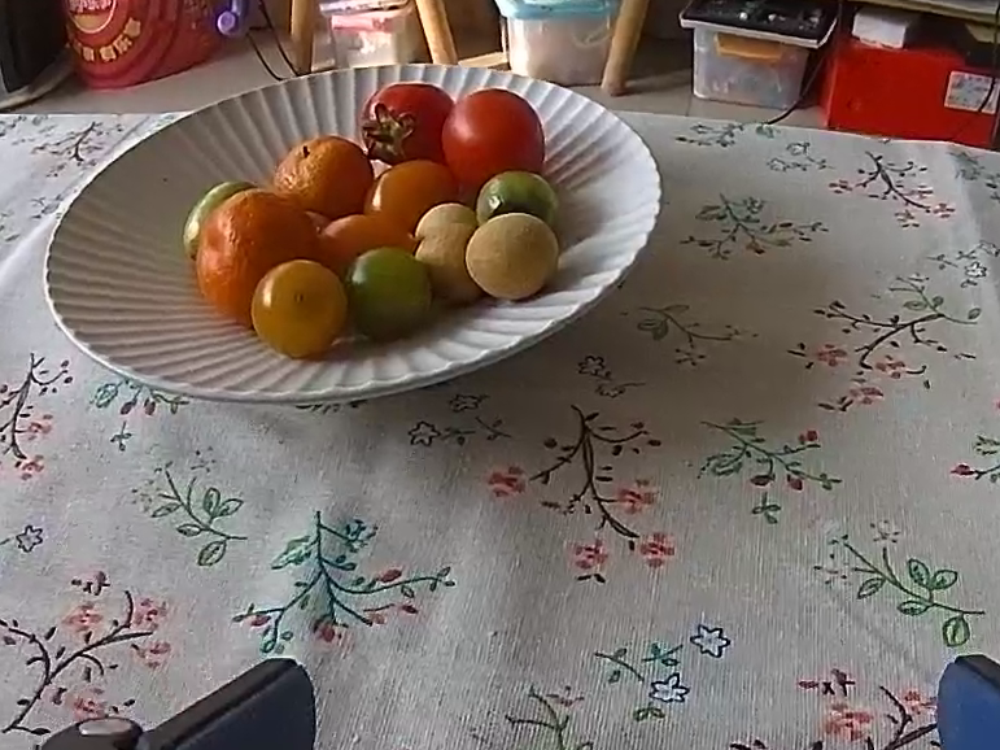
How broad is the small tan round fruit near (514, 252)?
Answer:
Approx. 0.026 metres
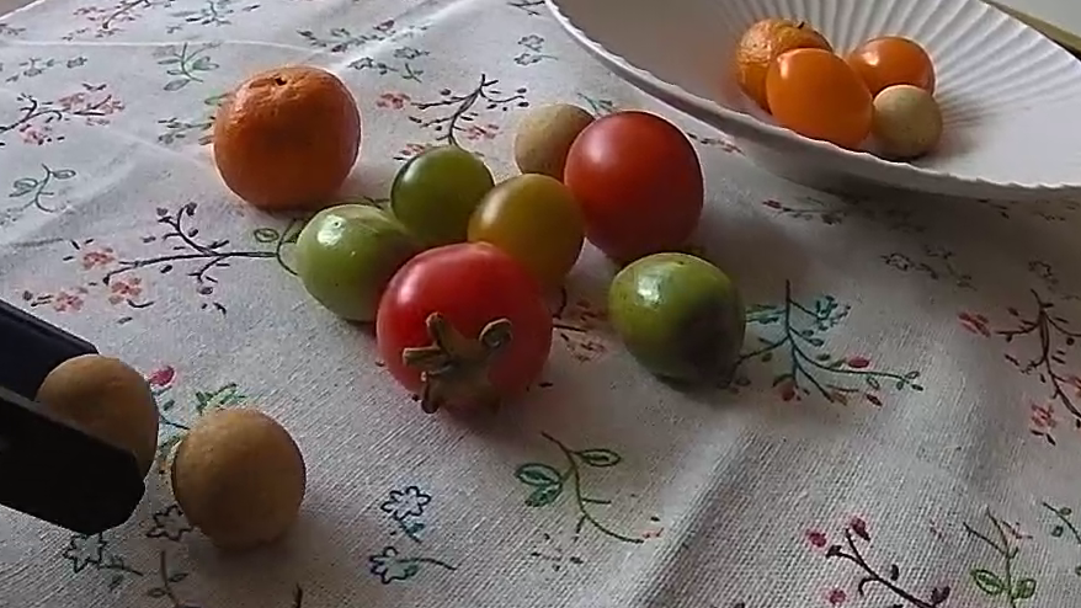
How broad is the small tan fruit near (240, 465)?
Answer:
Approx. 0.025 metres
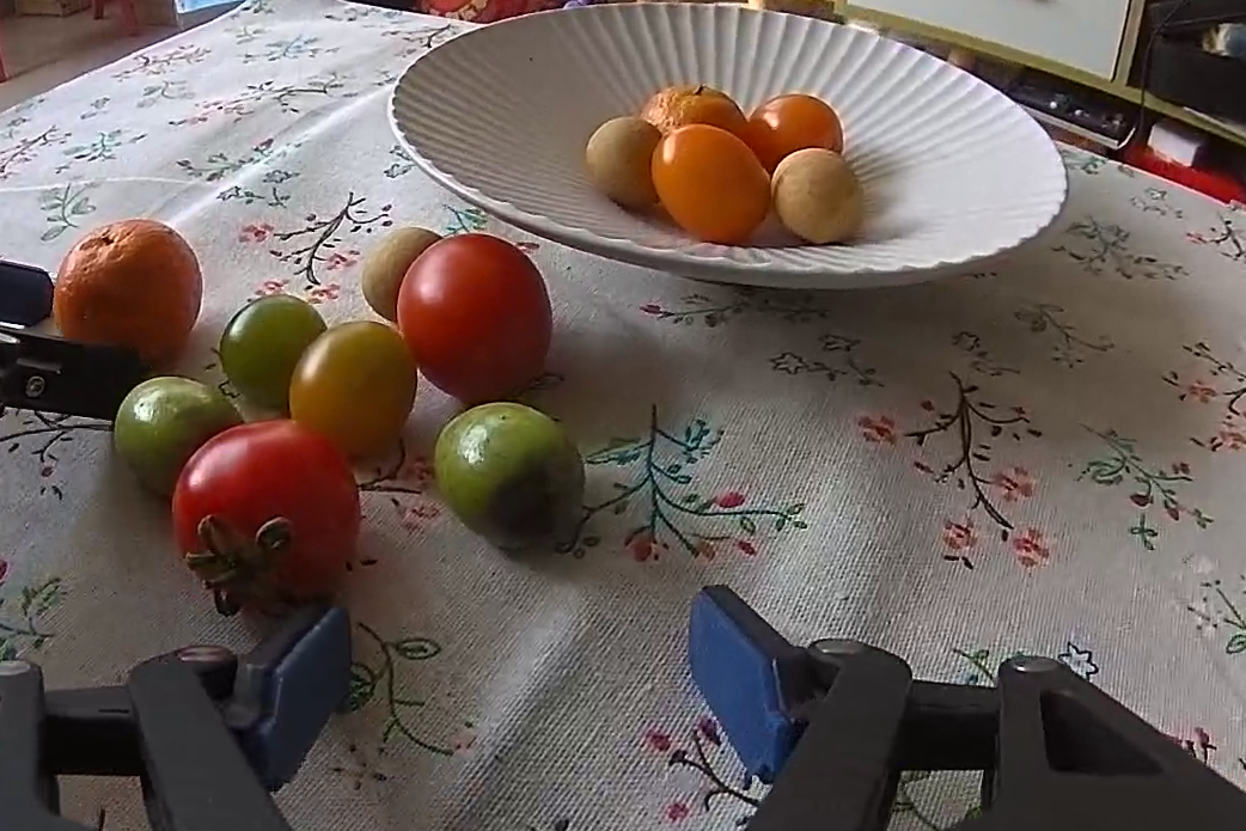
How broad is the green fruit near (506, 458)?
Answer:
Approx. 0.029 metres
